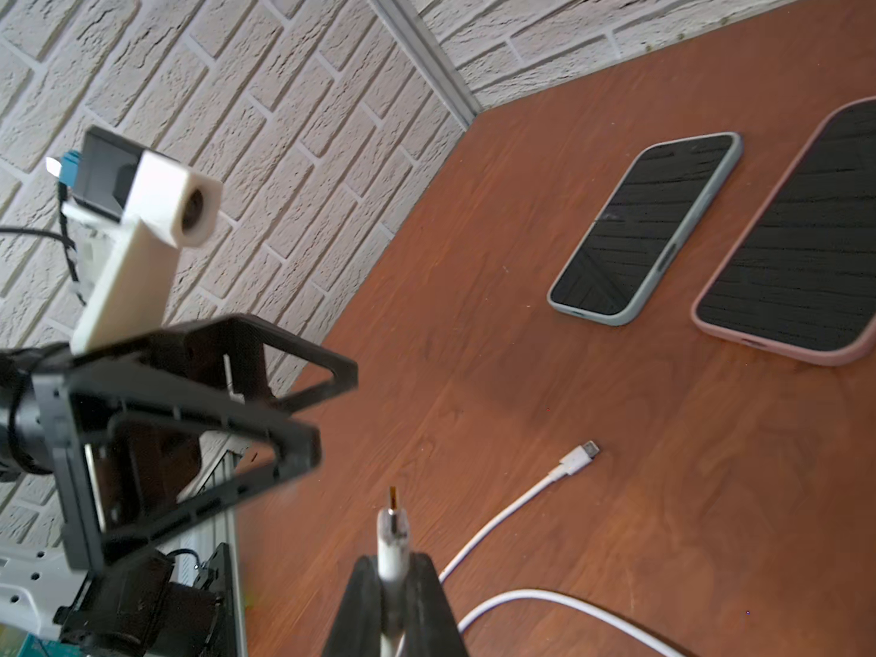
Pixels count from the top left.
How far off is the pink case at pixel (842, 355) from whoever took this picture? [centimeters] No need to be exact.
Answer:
Roughly 19 cm from the viewpoint.
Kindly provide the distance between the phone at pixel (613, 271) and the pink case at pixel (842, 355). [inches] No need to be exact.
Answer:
It comes to 5 in.
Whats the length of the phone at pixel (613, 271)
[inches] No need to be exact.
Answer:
Probably 6 in.
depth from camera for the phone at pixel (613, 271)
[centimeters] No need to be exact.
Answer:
It's about 30 cm away.
